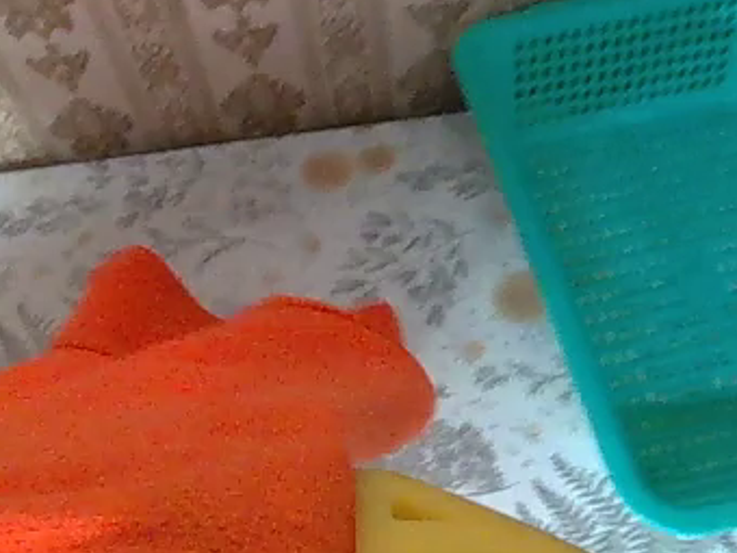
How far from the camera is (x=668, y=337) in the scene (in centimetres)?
56.8

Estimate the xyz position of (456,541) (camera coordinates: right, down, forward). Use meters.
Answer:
(0.008, 0.023, 0.076)

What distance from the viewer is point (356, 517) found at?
3.19 inches

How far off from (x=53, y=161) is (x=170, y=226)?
0.456 ft

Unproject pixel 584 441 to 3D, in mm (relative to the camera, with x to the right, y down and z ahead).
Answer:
(133, 101, 544)

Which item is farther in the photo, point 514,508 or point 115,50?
point 115,50

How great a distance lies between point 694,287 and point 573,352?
0.167m

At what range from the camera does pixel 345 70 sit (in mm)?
643

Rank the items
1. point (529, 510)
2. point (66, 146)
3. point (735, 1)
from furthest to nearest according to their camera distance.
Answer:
point (66, 146)
point (735, 1)
point (529, 510)

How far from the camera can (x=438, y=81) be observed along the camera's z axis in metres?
0.666

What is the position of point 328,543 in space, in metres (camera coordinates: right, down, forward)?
(-0.004, 0.023, 0.076)

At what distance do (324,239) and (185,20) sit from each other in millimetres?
188

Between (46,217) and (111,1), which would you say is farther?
(46,217)

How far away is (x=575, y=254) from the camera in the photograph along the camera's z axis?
23.74 inches

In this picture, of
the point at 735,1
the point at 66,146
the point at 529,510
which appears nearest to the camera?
the point at 529,510

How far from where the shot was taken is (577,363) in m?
0.459

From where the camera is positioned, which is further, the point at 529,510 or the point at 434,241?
the point at 434,241

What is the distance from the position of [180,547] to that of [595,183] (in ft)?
1.938

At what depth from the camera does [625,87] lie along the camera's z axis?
2.090 ft

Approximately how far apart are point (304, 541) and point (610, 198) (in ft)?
1.904

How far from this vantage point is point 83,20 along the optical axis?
0.573 meters

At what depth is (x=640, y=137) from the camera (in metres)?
0.645

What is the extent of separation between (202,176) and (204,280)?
0.312 feet
